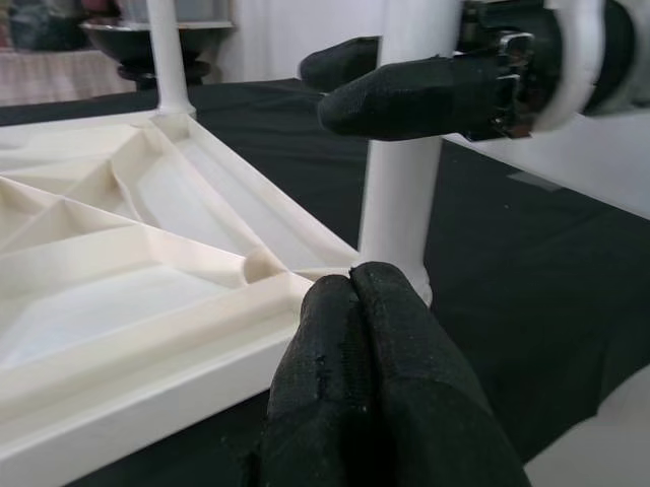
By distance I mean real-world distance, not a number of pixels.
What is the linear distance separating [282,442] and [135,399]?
0.132m

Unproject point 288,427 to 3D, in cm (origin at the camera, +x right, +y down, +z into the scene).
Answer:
(-0.6, 2.8, 6.0)

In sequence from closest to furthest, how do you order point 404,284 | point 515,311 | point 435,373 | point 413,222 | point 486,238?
point 435,373 < point 404,284 < point 413,222 < point 515,311 < point 486,238

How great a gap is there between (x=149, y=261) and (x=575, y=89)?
0.875ft

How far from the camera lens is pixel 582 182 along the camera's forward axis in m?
0.512

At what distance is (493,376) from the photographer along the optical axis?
244mm

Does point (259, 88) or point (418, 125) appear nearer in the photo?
point (418, 125)

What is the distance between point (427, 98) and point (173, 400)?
15.7 cm

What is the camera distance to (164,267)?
0.287m

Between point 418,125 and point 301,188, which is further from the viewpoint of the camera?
point 301,188

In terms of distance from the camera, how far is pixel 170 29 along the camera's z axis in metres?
0.539

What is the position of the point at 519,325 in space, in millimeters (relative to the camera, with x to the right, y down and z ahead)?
(131, 60, 280)

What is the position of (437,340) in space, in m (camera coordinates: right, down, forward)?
(0.018, 0.017, 0.066)

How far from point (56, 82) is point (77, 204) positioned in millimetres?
1192

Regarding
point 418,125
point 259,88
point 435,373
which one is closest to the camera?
point 435,373

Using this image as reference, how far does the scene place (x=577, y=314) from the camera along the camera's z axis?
0.967ft

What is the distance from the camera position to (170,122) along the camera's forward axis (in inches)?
21.80

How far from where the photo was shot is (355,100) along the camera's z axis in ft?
0.487

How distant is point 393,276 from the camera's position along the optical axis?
87 mm

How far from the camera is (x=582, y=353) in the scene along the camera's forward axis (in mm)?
263

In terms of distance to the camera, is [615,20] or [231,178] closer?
[615,20]

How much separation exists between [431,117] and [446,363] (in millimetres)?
111

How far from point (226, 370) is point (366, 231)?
0.102m
